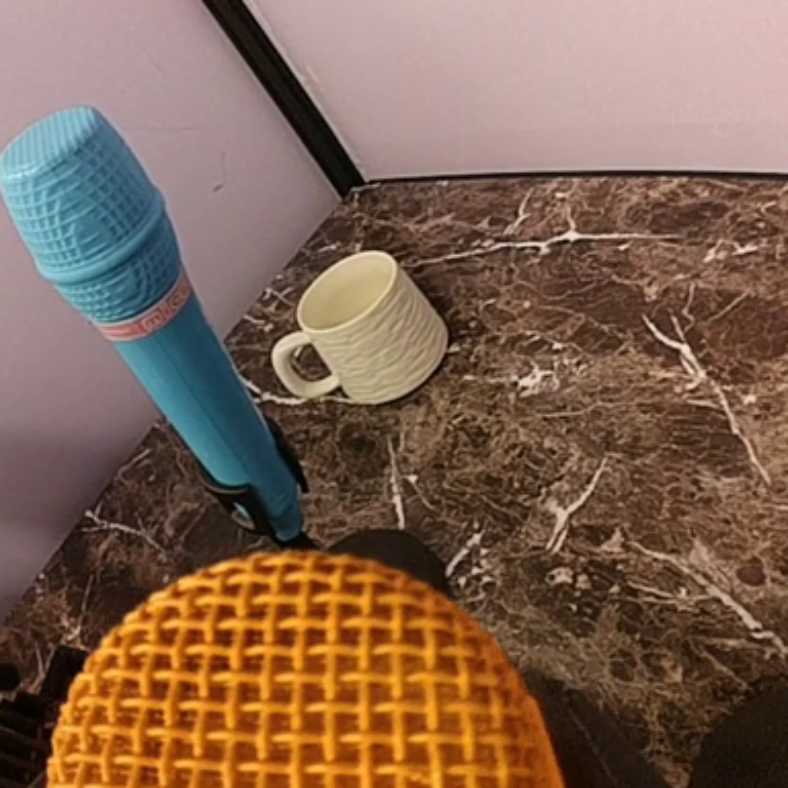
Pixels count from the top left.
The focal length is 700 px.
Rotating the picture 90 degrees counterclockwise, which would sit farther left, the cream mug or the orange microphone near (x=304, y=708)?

the cream mug

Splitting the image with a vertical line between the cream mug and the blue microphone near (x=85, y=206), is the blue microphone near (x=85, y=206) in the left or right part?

left

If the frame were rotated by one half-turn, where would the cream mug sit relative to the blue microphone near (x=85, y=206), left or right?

left

